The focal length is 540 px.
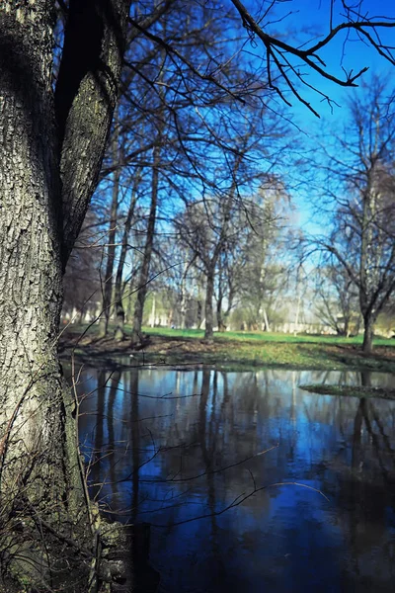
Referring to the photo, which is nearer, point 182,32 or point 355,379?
point 182,32

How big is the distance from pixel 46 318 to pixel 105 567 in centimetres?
135

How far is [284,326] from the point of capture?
65812 millimetres

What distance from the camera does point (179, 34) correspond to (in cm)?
1088

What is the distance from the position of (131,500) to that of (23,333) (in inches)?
95.2

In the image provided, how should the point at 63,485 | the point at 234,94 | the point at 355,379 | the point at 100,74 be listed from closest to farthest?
the point at 63,485
the point at 100,74
the point at 234,94
the point at 355,379

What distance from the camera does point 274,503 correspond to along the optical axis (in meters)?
4.74

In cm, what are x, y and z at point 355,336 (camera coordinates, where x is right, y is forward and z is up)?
(1299, 4394, -328)

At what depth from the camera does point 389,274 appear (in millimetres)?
24891

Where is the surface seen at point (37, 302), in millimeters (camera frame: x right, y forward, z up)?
(-873, 2916, -35)

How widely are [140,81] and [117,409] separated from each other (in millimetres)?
5663

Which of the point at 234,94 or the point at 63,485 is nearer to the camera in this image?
the point at 63,485

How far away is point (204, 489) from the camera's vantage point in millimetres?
4996

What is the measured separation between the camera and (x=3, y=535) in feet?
8.02

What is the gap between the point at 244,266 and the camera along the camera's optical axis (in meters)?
38.2

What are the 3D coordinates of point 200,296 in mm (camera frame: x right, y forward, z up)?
(367, 56875, 52)

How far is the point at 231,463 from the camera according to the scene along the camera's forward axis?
580cm

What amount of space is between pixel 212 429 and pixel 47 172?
203 inches

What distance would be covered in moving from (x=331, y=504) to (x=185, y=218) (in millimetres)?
8833

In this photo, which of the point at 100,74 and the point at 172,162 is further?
the point at 172,162

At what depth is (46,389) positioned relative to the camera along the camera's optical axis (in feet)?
9.73

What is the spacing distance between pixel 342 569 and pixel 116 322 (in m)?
20.2

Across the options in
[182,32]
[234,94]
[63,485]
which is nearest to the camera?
[63,485]
